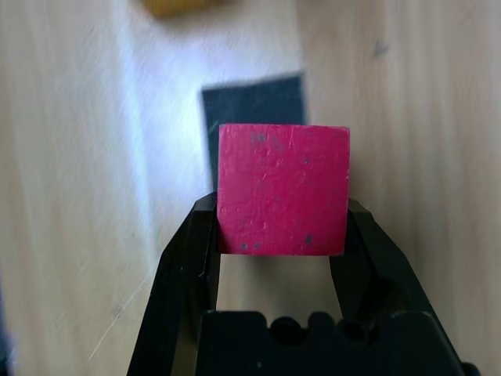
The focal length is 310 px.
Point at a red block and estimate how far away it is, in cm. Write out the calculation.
Position in the image: (283, 190)
Endpoints: (281, 254), (284, 124)
Size in the image = √((284 − 281)² + (254 − 124)²) = 130 px
Real size ≈ 4.2 cm
Distance from the camera = focal length × real size ÷ size in the image = 310 × 4.2 ÷ 130 = 10.0 cm
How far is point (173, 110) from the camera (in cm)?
15.9
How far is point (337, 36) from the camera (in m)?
0.147
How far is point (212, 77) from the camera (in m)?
0.155
